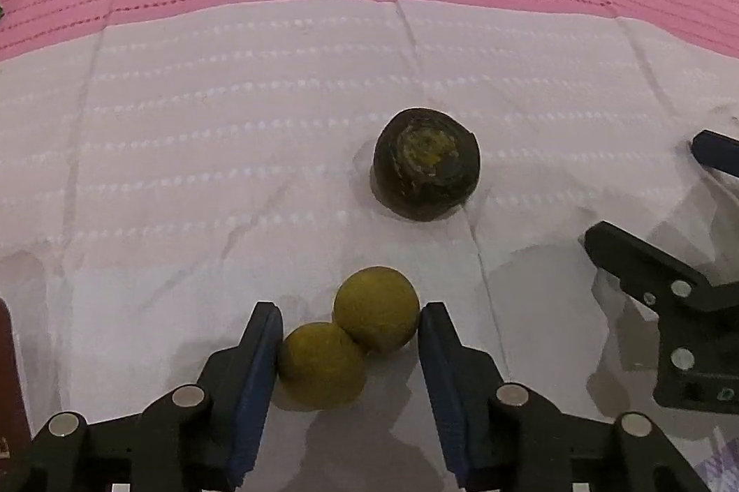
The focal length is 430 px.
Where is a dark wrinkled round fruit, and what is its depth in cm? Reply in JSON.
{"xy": [425, 156], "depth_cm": 13.7}
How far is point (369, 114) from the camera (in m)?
0.17
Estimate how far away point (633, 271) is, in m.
0.12
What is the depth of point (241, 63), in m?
0.18
